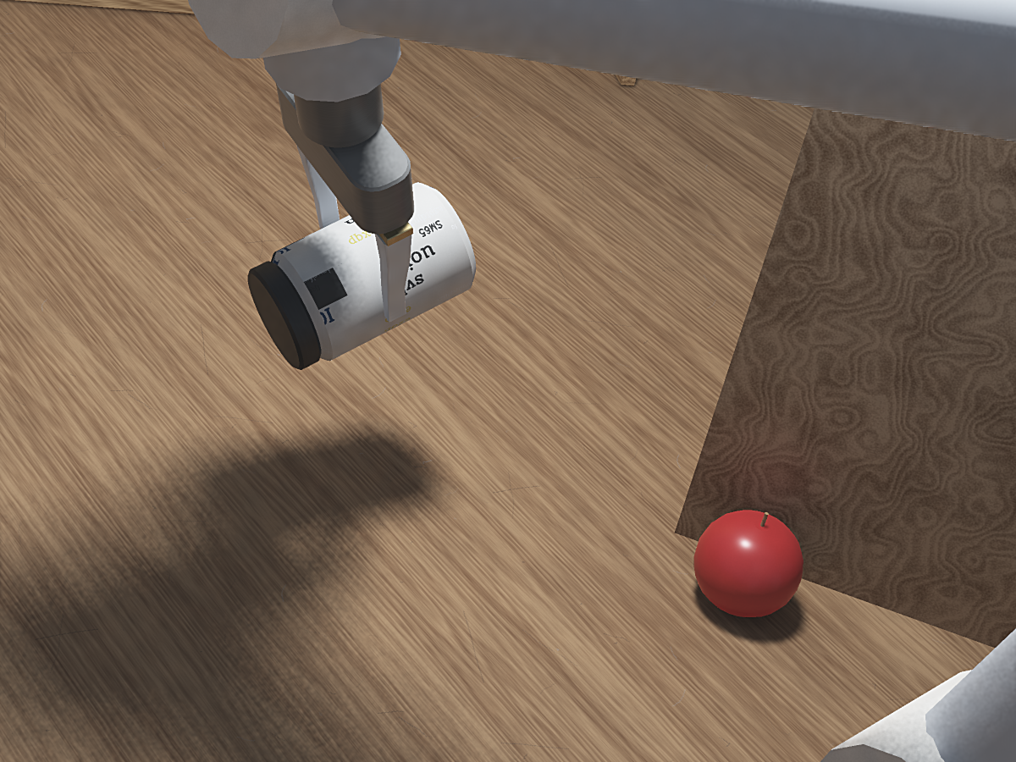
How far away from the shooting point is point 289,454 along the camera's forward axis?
3.992ft

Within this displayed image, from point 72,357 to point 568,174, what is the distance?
0.538 metres

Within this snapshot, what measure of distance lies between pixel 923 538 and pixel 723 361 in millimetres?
291

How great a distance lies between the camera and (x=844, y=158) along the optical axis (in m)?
1.059

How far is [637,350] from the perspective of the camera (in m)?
1.408

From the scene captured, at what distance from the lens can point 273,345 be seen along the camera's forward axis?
131.6cm

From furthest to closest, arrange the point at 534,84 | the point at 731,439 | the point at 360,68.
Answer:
the point at 534,84
the point at 731,439
the point at 360,68

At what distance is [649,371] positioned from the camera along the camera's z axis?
4.554 ft

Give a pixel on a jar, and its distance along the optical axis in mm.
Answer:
(344, 282), 1064 mm

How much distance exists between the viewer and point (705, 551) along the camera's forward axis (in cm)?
115.1

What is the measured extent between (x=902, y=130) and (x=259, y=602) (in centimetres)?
47.1

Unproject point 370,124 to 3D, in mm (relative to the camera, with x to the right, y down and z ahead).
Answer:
(-73, -137, 968)

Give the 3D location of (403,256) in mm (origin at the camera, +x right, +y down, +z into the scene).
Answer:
(-59, -70, 1015)

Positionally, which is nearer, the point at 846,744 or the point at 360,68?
the point at 846,744

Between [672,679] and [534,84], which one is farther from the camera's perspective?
[534,84]

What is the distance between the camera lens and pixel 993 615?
118.7 centimetres

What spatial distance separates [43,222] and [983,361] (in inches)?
28.14

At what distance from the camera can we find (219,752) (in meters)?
0.992
